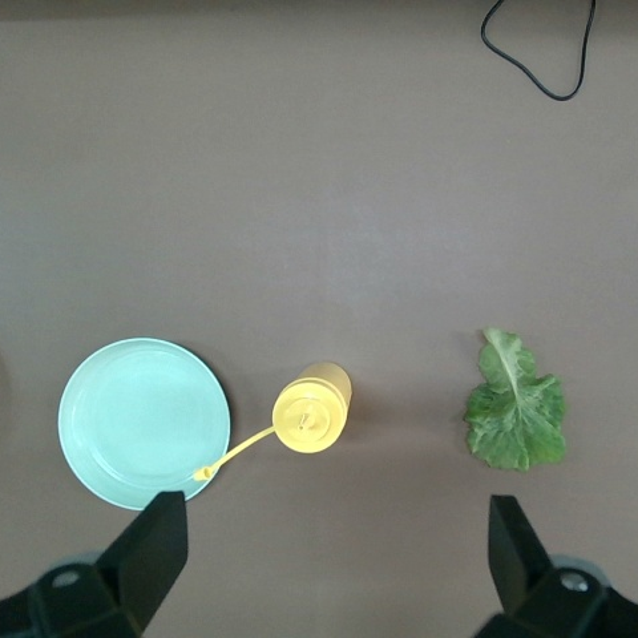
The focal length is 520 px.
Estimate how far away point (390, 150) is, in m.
0.597
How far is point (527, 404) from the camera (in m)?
0.586
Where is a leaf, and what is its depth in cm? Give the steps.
Location: (513, 415)
Edges: (512, 334), (516, 469)
Span in the image = √((516 - 512)² + (469 - 334)²) = 135 px
True span ≈ 15.6 cm
Depth = focal length × true span / span in the image = 520 × 15.6 / 135 = 60.1 cm
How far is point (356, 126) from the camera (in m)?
0.597
